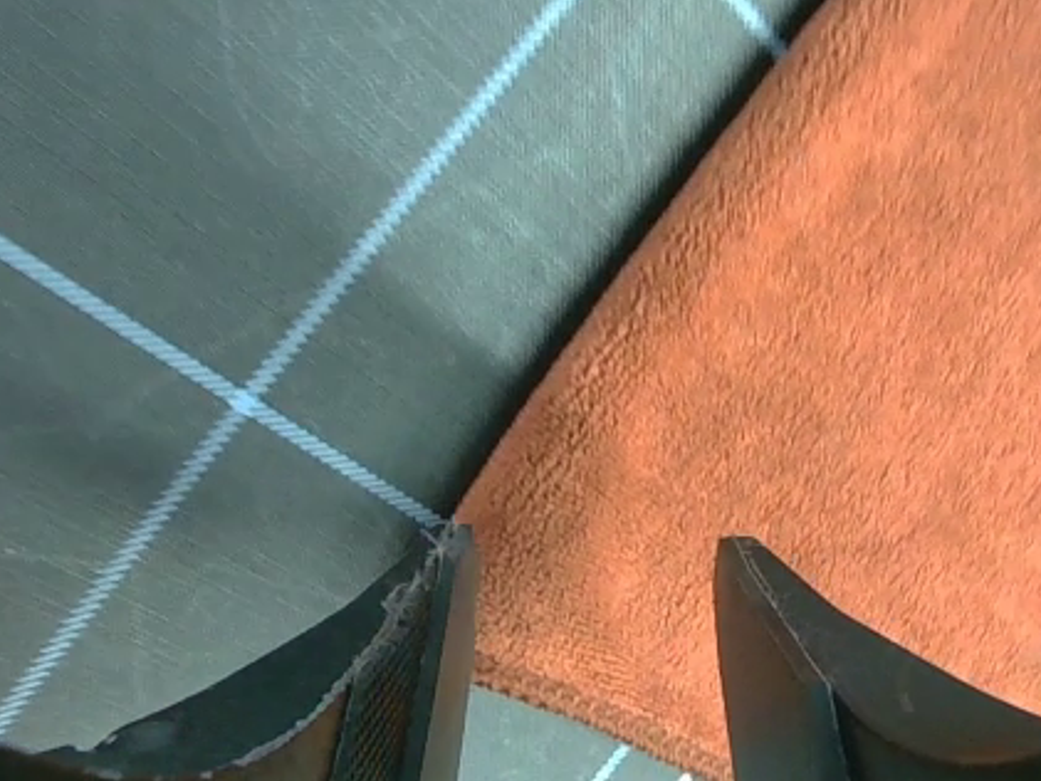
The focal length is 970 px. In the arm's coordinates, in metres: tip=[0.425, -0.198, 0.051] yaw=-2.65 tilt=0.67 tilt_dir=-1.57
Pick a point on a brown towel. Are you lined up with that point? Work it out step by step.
Brown towel: pixel (1012, 325)
Where the gripper would land if lowered vertically: (539, 488)
Error right in the picture ≈ 0.110 m
Error up in the picture ≈ 0.022 m
Picture right, in the arm's axes = (cos(yaw), sin(yaw)) = (cos(-2.65), sin(-2.65)) = (-0.882, -0.472)
Picture up, in the arm's axes = (-sin(yaw), cos(yaw)) = (0.472, -0.882)
Move = error right × picture right + error up × picture up = 0.110 × (-0.882, -0.472) + 0.022 × (0.472, -0.882) = (-0.087, -0.071) m
Goal = tip + move = (0.425, -0.198) + (-0.087, -0.071) = (0.338, -0.269) m
Length of the move = √((-0.087)² + (-0.071)²) = 0.112 m
Lined up (within 0.02 m)? 0.112 ≥ 0.02, so no
